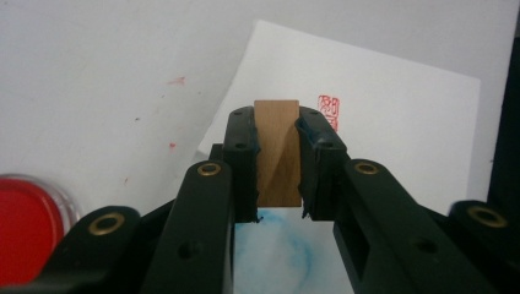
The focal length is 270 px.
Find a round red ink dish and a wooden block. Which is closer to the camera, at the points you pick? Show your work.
Round red ink dish: pixel (38, 211), depth ≈ 14.3 cm
Wooden block: pixel (276, 113), depth ≈ 10.5 cm
Depths: 10.5 < 14.3
Closer: wooden block
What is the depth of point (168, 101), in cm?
17.0
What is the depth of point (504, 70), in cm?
16.7
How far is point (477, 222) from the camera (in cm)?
6.2
